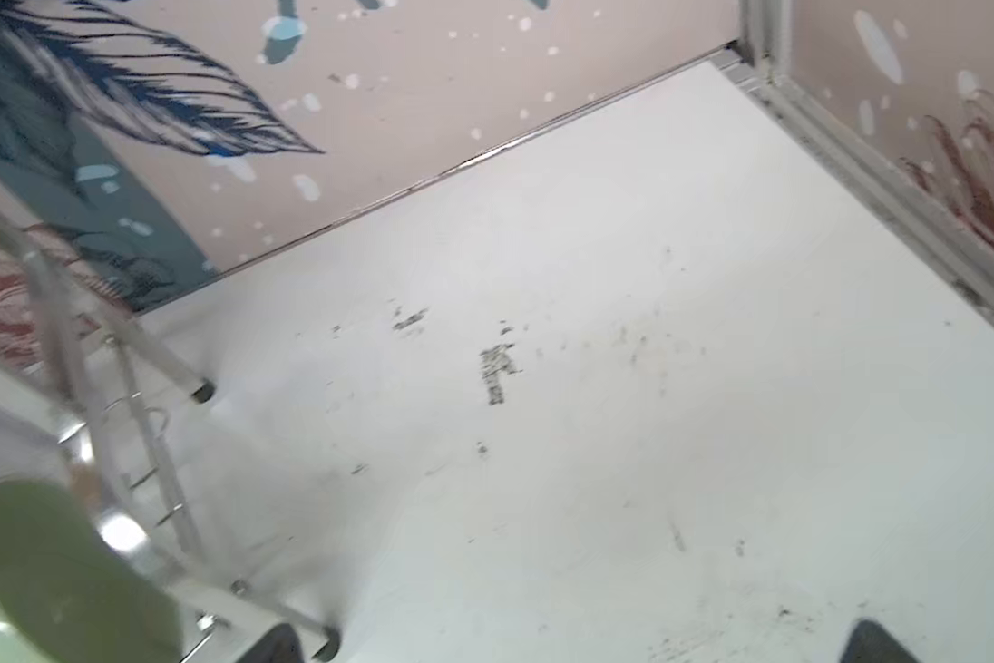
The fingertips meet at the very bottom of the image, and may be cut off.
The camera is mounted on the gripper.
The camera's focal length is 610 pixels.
Q: What's the along-axis gap between the gripper tips and the pale green bowl at pixel column 32, row 638?
A. 14.4 centimeters
B. 9.8 centimeters
A: B
Q: Is the pale green bowl at pixel column 32, row 638 sitting left or right of the fingertips?
A. left
B. right
A: A
